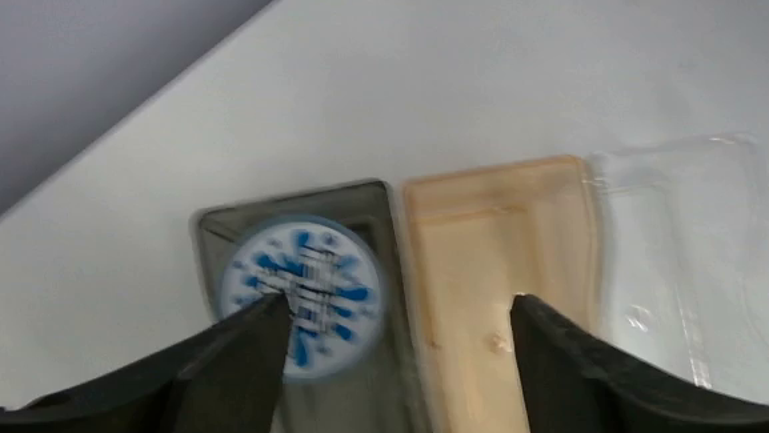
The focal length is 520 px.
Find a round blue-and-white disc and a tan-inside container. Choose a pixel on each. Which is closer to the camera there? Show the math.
Round blue-and-white disc: pixel (307, 259), depth ~ 19.9 cm
Tan-inside container: pixel (497, 232), depth ~ 28.0 cm
Compare the depths: 19.9 < 28.0
Answer: round blue-and-white disc
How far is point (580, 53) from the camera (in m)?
0.300
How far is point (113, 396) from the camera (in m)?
0.076
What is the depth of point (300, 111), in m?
0.279
